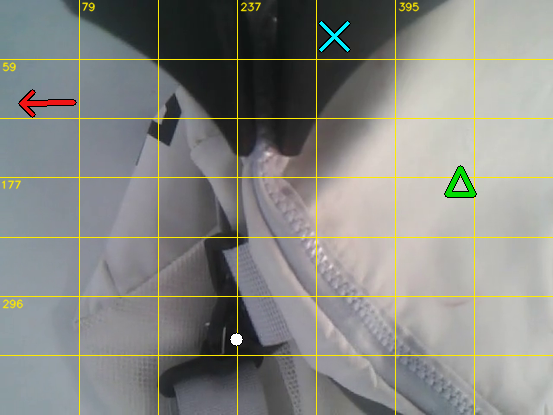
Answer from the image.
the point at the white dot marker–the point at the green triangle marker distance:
115 mm
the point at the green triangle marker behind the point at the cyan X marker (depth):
117 mm
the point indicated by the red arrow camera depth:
158 mm
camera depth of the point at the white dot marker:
173 mm
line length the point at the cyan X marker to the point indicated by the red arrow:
139 mm
